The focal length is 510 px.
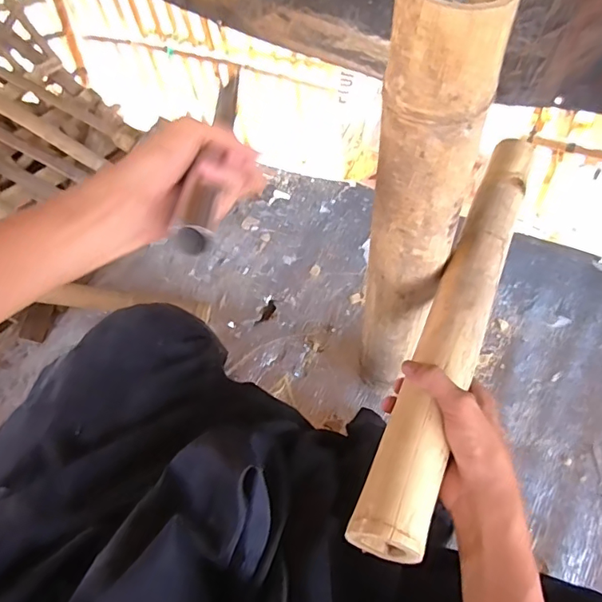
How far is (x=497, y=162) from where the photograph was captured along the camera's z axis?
2.064 ft

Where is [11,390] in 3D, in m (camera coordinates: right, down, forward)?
(-0.438, 0.135, 0.768)

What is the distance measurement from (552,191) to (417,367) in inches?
51.97

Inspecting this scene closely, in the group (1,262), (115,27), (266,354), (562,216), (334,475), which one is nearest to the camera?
(1,262)

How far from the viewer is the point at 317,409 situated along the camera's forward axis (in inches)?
28.58

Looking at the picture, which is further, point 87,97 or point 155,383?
point 87,97

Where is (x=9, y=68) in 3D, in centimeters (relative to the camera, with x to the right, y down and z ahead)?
(-58.3, -46.7, 101.7)

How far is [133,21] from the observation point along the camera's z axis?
1.934 metres

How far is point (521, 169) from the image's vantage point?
616 millimetres

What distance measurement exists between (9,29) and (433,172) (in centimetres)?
103.0

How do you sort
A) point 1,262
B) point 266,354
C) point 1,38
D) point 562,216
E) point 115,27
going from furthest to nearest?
point 115,27 > point 562,216 > point 1,38 > point 266,354 > point 1,262

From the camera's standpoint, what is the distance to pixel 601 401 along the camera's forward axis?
0.679m

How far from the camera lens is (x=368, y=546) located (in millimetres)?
410

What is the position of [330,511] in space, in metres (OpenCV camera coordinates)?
(0.028, 0.199, 0.480)

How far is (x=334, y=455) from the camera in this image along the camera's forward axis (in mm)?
571

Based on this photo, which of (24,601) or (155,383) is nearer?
(24,601)

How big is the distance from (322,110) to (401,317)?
1.424 meters

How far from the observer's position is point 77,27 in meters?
2.076

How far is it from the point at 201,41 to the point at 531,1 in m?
1.229

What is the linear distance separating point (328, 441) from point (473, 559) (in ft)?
0.764

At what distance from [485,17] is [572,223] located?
138.1cm

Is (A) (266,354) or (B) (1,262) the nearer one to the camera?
(B) (1,262)

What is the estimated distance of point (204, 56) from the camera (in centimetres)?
185.3
